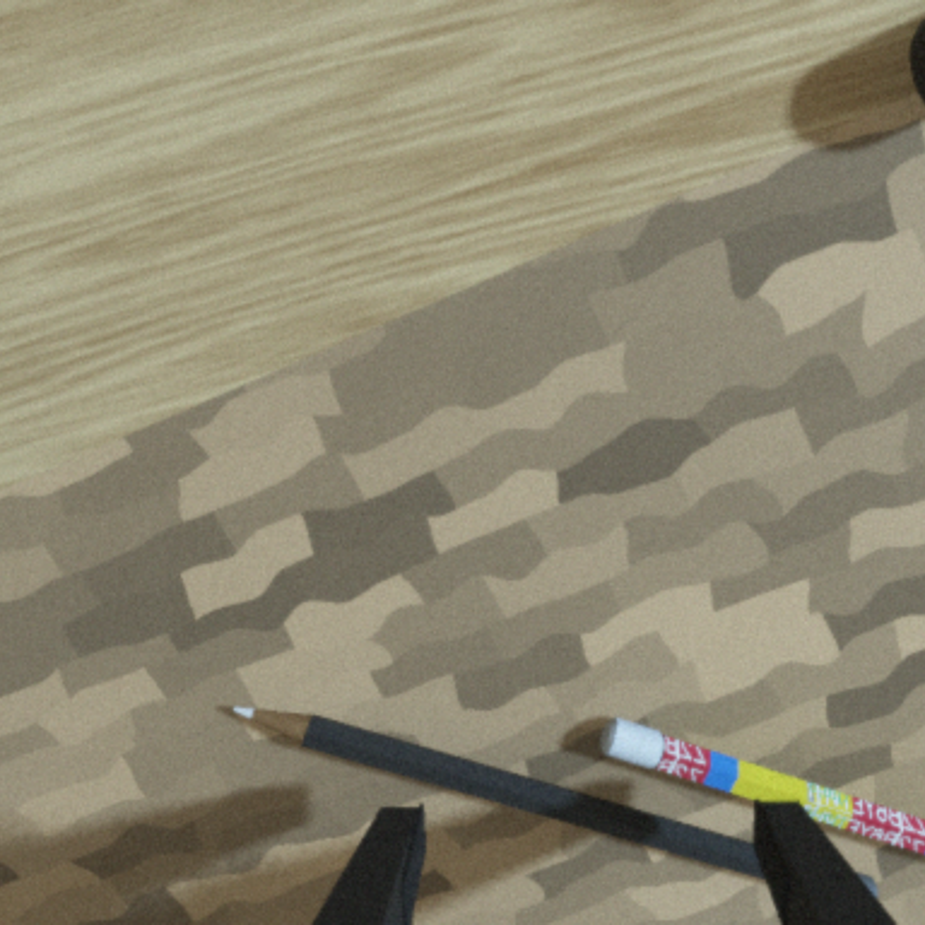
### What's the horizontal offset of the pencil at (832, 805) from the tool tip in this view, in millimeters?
52 mm right, approximately.

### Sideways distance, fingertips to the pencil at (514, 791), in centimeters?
Something like 1.5 cm left.

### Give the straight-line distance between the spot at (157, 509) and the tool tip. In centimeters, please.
About 10.3 cm.

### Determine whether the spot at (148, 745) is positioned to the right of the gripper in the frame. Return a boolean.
False

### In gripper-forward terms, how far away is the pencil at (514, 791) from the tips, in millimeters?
Something like 15 mm.

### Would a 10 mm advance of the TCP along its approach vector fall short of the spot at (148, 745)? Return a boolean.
True

